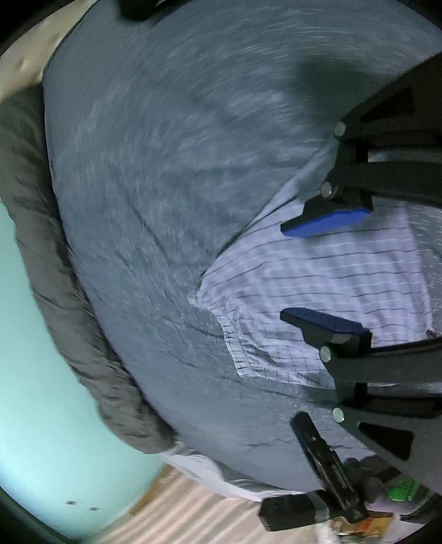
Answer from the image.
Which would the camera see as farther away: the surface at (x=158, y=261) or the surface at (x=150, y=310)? surface at (x=150, y=310)
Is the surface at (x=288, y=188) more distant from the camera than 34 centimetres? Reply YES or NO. NO.
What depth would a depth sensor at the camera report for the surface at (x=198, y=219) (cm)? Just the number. 23.3
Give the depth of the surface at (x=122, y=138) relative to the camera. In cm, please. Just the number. 23.5
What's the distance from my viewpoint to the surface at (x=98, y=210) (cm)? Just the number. 34.1
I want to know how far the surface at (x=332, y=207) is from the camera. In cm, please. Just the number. 7.4
